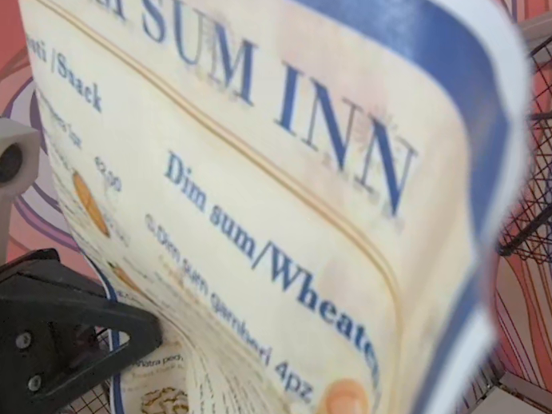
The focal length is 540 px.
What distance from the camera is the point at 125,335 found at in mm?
293

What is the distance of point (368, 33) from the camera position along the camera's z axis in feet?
0.248

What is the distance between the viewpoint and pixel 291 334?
12.1 centimetres

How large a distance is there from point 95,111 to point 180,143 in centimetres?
4.5

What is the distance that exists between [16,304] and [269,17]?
23.7cm

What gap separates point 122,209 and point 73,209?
0.044m

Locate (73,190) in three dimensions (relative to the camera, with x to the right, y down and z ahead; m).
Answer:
(-0.067, -0.006, 0.196)

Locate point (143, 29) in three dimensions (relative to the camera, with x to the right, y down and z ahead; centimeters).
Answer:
(-2.8, -3.7, 12.3)

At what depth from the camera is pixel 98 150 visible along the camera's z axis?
17.2 centimetres

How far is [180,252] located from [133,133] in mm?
32

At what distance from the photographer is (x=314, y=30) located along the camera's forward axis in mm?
82

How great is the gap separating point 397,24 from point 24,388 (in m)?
0.278

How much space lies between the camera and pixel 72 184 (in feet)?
0.640

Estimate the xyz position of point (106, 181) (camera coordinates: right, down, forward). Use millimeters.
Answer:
(-50, -8, 174)

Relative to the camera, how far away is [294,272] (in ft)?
0.369

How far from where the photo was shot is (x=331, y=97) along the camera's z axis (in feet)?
0.280

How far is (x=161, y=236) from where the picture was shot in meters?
0.155
